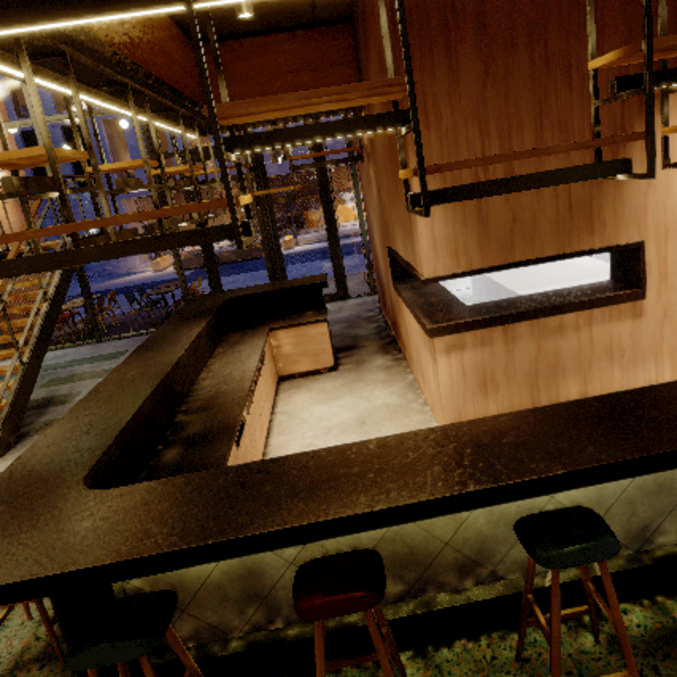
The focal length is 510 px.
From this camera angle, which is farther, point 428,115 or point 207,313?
point 207,313

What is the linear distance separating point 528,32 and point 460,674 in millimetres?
4446

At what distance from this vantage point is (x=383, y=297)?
29.1ft

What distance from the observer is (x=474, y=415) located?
484 cm

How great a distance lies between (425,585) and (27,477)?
7.88 feet

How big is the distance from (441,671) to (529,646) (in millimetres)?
506

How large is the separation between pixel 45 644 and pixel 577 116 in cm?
550

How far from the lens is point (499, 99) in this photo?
13.1ft

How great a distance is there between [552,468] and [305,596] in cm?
122

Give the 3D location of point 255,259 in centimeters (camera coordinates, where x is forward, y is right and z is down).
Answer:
(2334, -376, -371)

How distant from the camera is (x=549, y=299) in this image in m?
4.68

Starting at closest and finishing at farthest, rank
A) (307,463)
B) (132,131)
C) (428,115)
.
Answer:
(307,463) → (428,115) → (132,131)

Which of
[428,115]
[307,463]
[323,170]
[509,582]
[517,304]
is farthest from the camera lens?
[323,170]

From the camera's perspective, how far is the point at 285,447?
17.9 ft

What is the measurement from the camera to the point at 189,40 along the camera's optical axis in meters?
6.13

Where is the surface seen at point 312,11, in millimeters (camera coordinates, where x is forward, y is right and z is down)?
(5861, -312, -3983)

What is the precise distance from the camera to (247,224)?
2.49 meters

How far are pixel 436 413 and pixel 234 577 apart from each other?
2.87m

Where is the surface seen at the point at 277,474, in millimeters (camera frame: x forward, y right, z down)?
(2705, -304, 680)

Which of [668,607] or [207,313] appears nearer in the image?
[668,607]

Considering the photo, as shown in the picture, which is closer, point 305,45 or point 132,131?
point 305,45

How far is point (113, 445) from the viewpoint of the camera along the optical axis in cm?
346

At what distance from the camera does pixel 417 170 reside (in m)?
2.26
